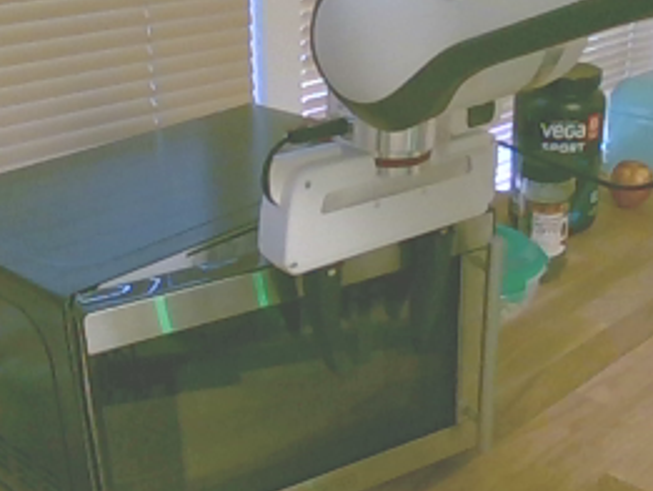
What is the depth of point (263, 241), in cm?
67.8
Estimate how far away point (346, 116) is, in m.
0.666
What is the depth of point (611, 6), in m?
0.442
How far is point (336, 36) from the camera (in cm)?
52.8
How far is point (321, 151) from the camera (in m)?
0.668
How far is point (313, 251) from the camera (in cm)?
67.7
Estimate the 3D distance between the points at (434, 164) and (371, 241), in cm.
7.4
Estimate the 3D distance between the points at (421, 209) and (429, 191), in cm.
1.4
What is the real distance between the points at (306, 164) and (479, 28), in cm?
19.7
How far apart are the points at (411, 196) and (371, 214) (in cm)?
3.7
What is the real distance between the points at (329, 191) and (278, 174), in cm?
3.8
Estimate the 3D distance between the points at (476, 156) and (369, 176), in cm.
10.3
